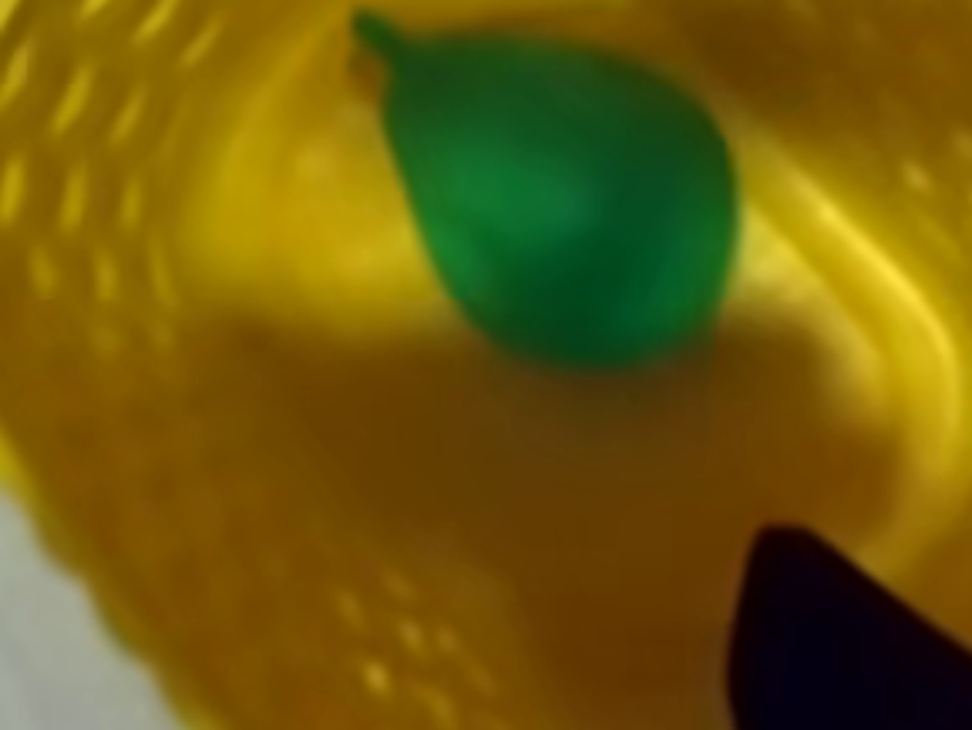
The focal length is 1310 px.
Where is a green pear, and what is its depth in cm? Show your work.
Pixel: (566, 190)
Opposite edges: (513, 351), (559, 41)
Apparent size = sqrt((559 - 513)^2 + (351 - 41)^2) = 313 px
Real size ≈ 6.9 cm
Distance from the camera = focal length * real size / apparent size = 1310 * 6.9 / 313 = 28.9 cm
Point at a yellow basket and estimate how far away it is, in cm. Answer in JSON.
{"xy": [95, 92], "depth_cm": 25.8}
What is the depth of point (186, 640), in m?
0.204
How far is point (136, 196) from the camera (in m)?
0.291
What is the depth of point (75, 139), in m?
0.259
